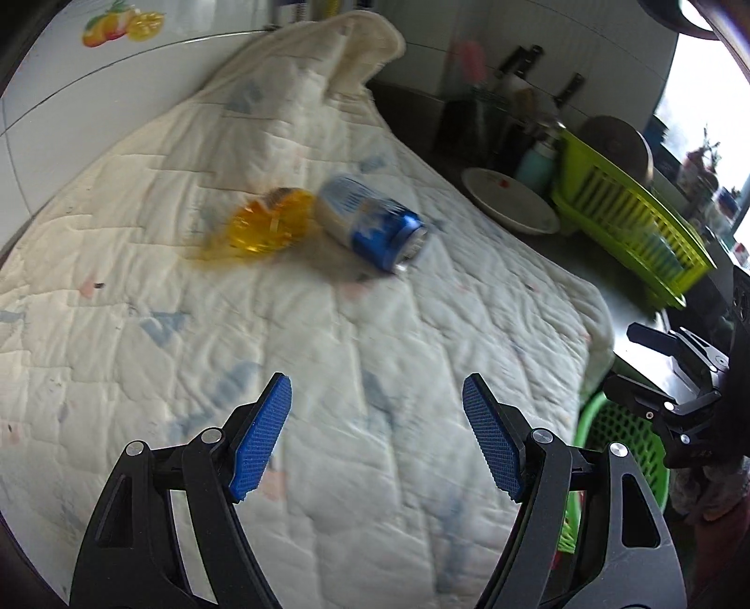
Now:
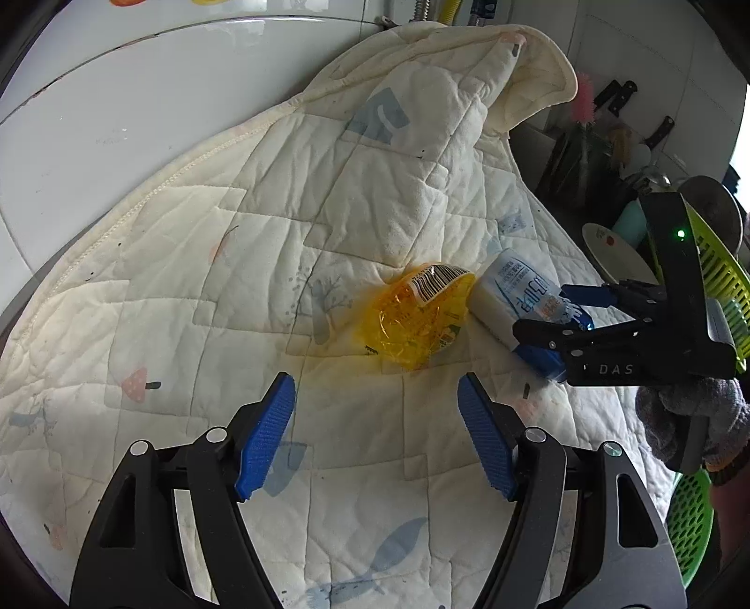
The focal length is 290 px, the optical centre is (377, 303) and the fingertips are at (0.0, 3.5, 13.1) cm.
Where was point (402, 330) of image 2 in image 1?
[256, 233]
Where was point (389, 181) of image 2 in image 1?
[247, 136]
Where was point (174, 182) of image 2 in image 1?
[121, 152]
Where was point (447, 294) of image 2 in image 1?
[286, 206]
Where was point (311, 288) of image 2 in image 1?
[202, 213]
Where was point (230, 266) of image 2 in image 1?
[152, 203]
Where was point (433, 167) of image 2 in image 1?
[277, 123]
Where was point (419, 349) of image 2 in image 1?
[271, 248]
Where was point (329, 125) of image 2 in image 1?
[216, 108]
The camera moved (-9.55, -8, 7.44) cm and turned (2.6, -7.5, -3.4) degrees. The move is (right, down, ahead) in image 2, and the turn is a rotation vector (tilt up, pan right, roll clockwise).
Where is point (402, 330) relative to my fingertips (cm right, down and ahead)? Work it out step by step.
Match in image 1: (256, 233)
Lens distortion: too large to triangulate
Depth by eye ≈ 18.7 cm
Right of the camera = (x - centre x) * depth / focal length = (402 - 377) * 18.7 / 290 = 1.6 cm
Down from the camera = (y - centre y) * depth / focal length = (330 - 303) * 18.7 / 290 = 1.7 cm
Offset = (right, down, depth) - fingertips = (1.6, 1.7, 18.7) - (0.0, 3.5, 13.1) = (1.6, -1.8, 5.6) cm
Is that point where the fingertips would close? no
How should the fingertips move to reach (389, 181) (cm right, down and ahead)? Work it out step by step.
Match in image 1: (247, 136)
Lens distortion: too large to triangulate
Depth by eye ≈ 18.5 cm
Right of the camera ≈ 0.8 cm
Down from the camera ≈ -8.3 cm
Offset = (right, down, depth) - fingertips = (0.8, -8.3, 18.5) - (0.0, 3.5, 13.1) = (0.8, -11.8, 5.4) cm
Is that point where the fingertips would close? no
